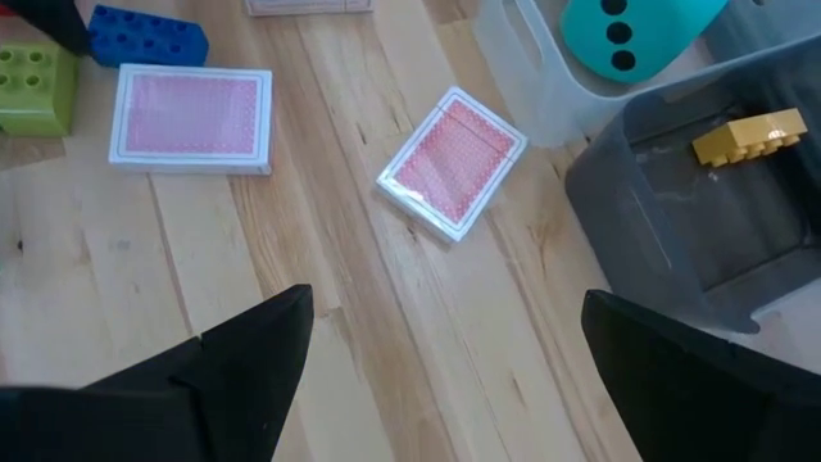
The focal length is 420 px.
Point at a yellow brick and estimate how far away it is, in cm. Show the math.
Location: (752, 135)
Edge pixels: (744, 118), (754, 157)
Span in pixels = sqrt((754 - 744)^2 + (157 - 118)^2) = 40 px
Actual span: about 3.0 cm
Depth = focal length * actual span / span in pixels = 420 * 3.0 / 40 = 31.5 cm
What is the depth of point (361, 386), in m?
0.25
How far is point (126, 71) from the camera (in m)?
0.26
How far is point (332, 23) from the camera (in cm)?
30.9
